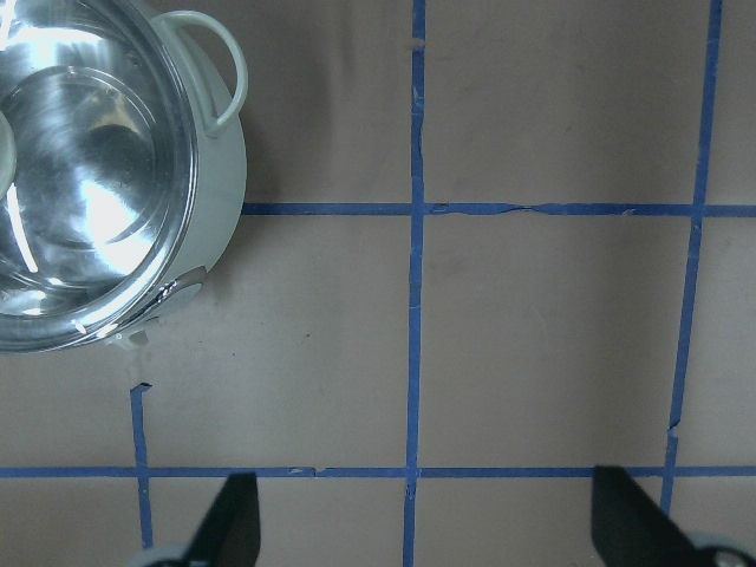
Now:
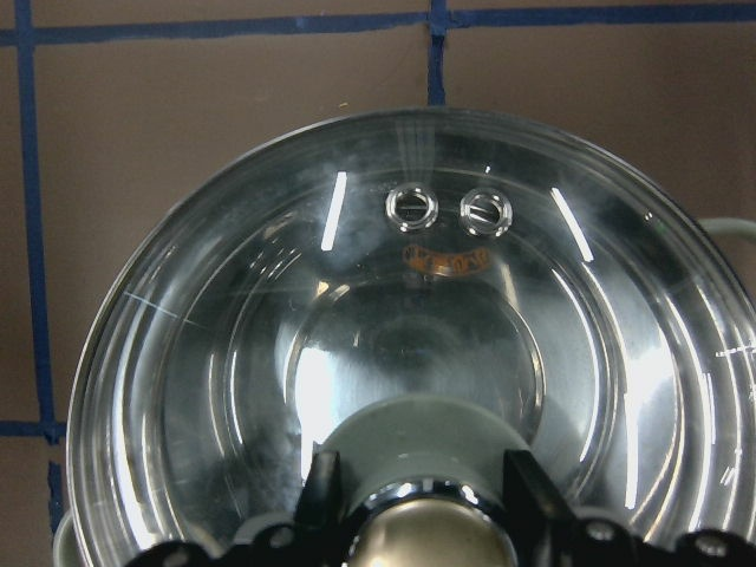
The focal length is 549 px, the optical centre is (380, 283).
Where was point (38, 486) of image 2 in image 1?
out of view
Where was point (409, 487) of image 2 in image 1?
out of view
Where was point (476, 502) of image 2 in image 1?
out of view
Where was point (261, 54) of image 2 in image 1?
out of view
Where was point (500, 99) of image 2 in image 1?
out of view
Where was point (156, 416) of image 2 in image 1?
out of view
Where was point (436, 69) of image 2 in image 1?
out of view
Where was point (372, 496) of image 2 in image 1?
out of view
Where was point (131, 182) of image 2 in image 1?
out of view
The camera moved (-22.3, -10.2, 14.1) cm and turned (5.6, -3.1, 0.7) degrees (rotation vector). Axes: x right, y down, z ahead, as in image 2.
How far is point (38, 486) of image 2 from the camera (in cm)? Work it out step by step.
Match in image 1: out of view, so can't triangulate
Depth by eye ≈ 34.5 cm
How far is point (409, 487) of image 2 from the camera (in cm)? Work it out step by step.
Match in image 1: out of view, so can't triangulate
Depth by eye ≈ 13.0 cm
